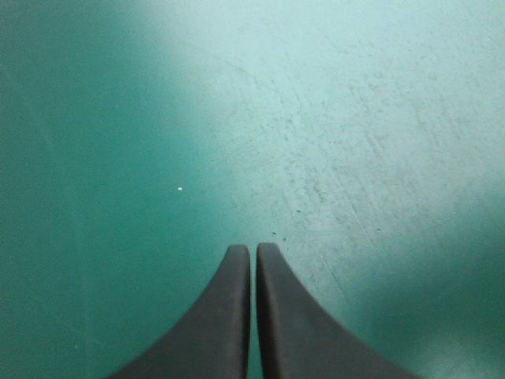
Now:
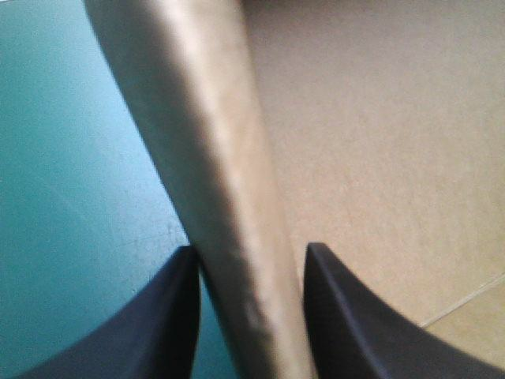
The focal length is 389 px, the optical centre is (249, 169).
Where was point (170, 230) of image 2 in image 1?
[357, 92]
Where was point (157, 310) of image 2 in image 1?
on the gripper
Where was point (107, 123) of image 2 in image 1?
[279, 11]
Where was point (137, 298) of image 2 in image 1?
on the gripper
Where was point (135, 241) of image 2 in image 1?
[325, 104]
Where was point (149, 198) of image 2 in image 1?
[331, 68]
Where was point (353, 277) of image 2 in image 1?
on the gripper
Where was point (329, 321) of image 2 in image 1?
on the gripper
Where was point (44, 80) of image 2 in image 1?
out of view
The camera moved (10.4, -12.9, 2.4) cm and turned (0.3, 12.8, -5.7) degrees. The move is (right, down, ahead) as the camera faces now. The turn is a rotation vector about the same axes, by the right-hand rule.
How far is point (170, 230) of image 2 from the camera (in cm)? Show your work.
Same point in image 1: (357, 92)
Lens distortion: small
Corrected for the turn = (357, 92) rotated by (-0.3, -12.8, 5.7) degrees = (274, 103)
Parallax in y = 103 - 230 = -127 px
Pixels from centre = 103 - 169 = -66 px
Depth = (focal length × move down - pixels from centre × move ahead) / parallax = (389 × (-12.9) - (-66) × 2.4) / (-127) = (-5018.1 - (-158.4)) / (-127) = -4859.7 / (-127) = 38.3 cm
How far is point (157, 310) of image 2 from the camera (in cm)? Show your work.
Same point in image 1: it moves with the camera, so can't triangulate
Depth ≈ 8.0 cm
